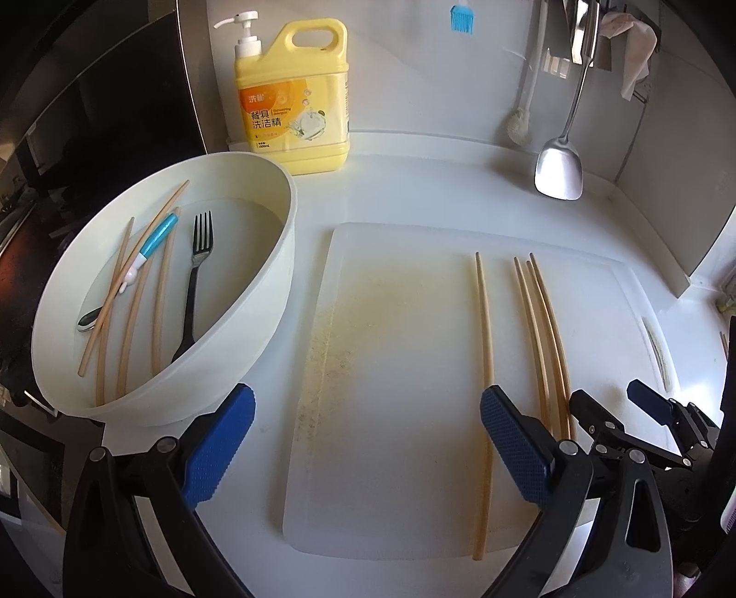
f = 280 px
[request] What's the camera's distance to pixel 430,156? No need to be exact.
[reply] About 388 mm
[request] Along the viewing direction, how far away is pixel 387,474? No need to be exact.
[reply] About 142 mm
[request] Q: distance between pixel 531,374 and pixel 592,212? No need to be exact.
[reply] About 372 mm
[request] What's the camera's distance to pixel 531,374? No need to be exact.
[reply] About 175 mm
